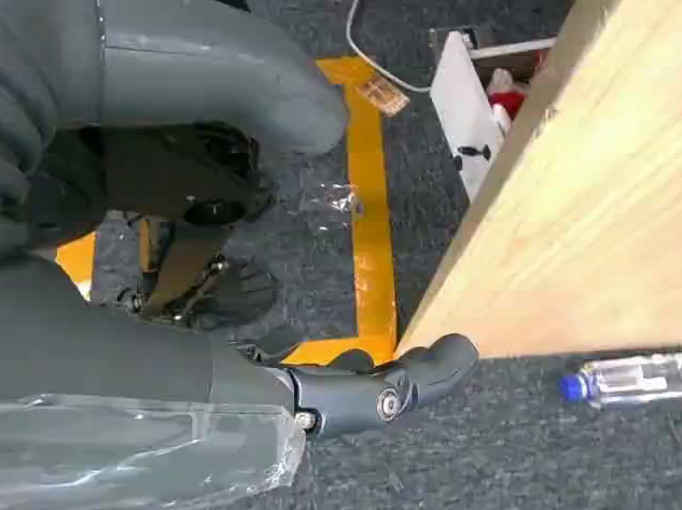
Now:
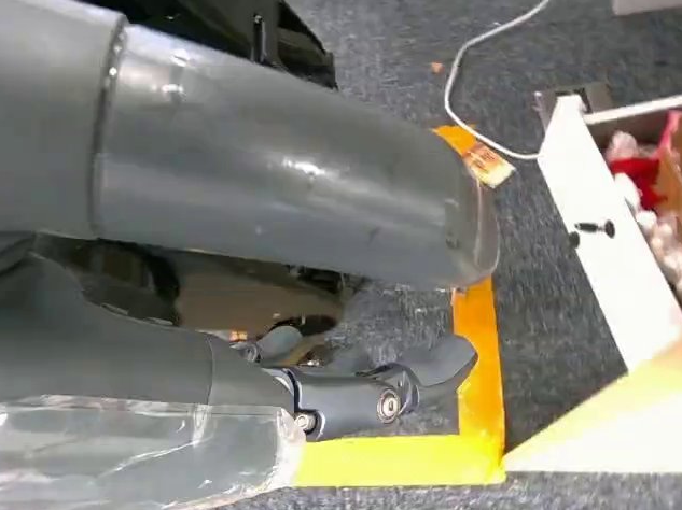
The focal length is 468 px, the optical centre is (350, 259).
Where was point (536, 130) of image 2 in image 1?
[429, 65]
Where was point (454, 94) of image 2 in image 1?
[355, 25]
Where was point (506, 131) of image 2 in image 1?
[403, 65]
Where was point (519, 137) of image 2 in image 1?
[414, 71]
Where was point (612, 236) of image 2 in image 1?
[488, 158]
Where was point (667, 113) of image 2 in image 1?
[538, 53]
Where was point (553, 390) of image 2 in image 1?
hidden
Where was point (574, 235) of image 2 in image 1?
[458, 158]
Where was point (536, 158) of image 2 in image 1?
[428, 91]
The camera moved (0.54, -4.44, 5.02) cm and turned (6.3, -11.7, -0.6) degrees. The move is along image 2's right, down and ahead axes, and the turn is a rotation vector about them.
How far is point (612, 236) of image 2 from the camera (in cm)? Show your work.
Same point in image 1: (488, 158)
Lens distortion: small
With the camera's turn undone = (488, 158) rotated by (-6.3, 11.7, 0.6) degrees = (597, 207)
Disparity in y = 207 - 236 = -29 px
Pixels from centre = 207 - 259 = -52 px
Depth = (focal length × move down - pixels from centre × move ahead) / disparity = (468 × (-4.44) - (-52) × 5.02) / (-29) = (-2077.92 - (-261.04)) / (-29) = -1816.88 / (-29) = 62.7 cm
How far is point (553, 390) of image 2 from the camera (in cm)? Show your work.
Same point in image 1: hidden, so can't triangulate
Depth ≈ 65.9 cm
